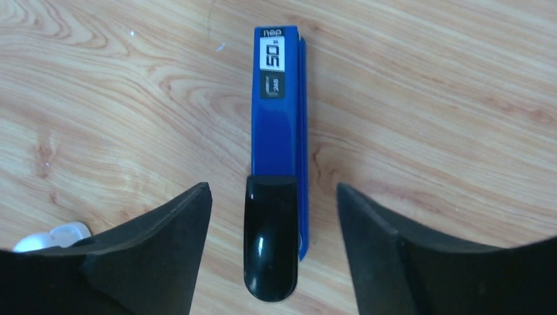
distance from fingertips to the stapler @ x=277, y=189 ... 1.3 cm
